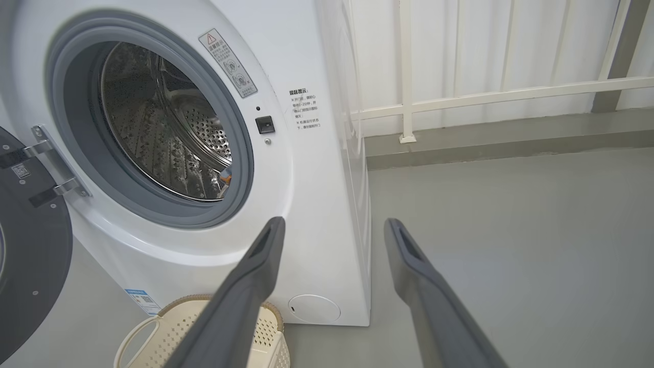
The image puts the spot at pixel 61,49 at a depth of 0.313 meters.
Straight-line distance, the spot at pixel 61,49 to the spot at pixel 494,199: 1.082 meters.
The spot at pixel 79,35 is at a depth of 0.300 meters.
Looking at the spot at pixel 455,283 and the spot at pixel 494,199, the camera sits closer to the spot at pixel 455,283.
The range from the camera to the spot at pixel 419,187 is 0.981 meters.
